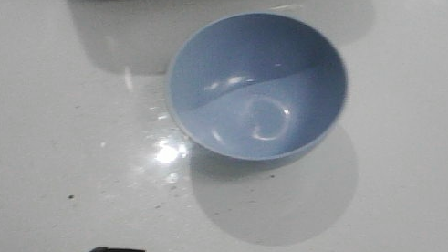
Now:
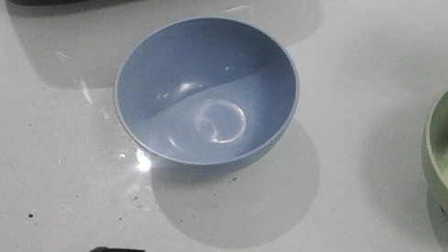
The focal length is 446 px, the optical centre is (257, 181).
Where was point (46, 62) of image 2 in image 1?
[98, 46]
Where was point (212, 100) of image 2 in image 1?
[257, 96]
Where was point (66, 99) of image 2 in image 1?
[114, 84]
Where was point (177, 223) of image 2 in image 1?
[213, 216]
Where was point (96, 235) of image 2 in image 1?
[132, 221]
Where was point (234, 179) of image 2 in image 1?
[273, 176]
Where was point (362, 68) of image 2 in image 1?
[413, 76]
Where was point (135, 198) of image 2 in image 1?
[173, 188]
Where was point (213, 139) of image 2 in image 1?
[256, 135]
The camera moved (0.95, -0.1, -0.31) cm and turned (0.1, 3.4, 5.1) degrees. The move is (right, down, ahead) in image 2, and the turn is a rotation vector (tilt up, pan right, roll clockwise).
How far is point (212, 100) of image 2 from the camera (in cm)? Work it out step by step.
Same point in image 1: (257, 96)
Lens distortion: small
Corrected for the turn = (257, 96) rotated by (-0.1, -3.4, -5.1) degrees = (223, 98)
Parallax in x = 223 - 212 = 11 px
Pixels from centre = 223 - 257 = -34 px
Depth = (focal length · move right - pixels from centre · move ahead) / parallax = (446 · 0.95 - (-34) · (-0.31)) / 11 = (423.7 - 10.54) / 11 = 413.16 / 11 = 37.6 cm
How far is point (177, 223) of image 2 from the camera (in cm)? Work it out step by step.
Same point in image 1: (213, 216)
Lens distortion: small
Corrected for the turn = (213, 216) rotated by (-0.1, -3.4, -5.1) degrees = (189, 222)
Parallax in x = 189 - 177 = 12 px
Pixels from centre = 189 - 257 = -68 px
Depth = (focal length · move right - pixels from centre · move ahead) / parallax = (446 · 0.95 - (-68) · (-0.31)) / 12 = (423.7 - 21.08) / 12 = 402.62 / 12 = 33.6 cm
